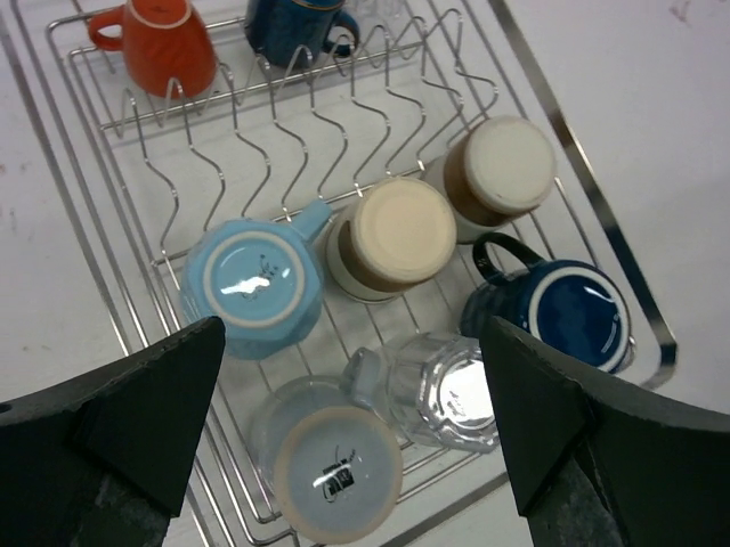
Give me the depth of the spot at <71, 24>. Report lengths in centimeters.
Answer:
35.0 centimeters
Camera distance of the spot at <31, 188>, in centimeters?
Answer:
32.1 centimeters
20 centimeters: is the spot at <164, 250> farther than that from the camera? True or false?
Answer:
True
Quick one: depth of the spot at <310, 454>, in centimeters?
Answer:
21.7 centimeters
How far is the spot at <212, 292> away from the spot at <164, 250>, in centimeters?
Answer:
15.3 centimeters
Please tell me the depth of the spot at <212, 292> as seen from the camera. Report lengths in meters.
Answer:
0.204 meters
